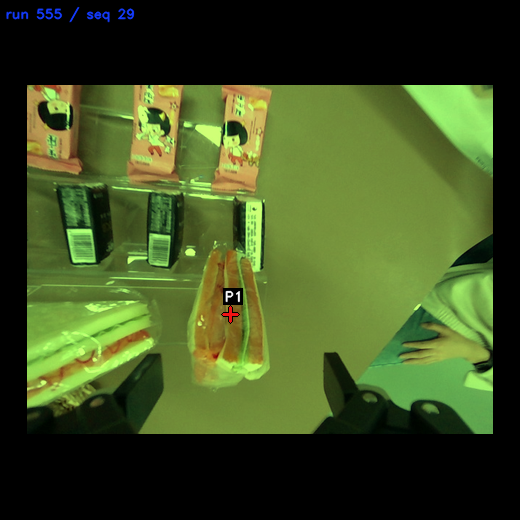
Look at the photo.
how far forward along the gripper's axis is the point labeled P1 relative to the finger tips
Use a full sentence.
In the gripper's forward direction, the gap from the tips to the point labeled P1 measures 5.8 centimeters.
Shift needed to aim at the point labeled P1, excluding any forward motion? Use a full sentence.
Aligning the claw with the point labeled P1 in the end effector's frame takes 1.5 centimeters left and 0.5 centimeters up.
